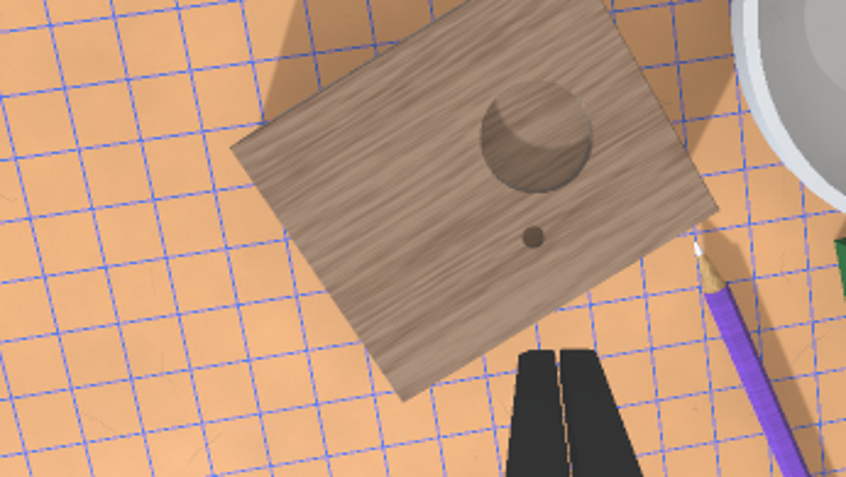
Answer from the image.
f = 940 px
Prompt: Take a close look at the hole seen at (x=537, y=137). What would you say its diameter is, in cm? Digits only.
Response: 3.7

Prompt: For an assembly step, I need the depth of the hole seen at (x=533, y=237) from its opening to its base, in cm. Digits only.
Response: 0.5

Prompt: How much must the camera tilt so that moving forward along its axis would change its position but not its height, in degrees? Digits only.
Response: 77

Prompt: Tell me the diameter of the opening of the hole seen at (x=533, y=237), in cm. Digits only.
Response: 0.8

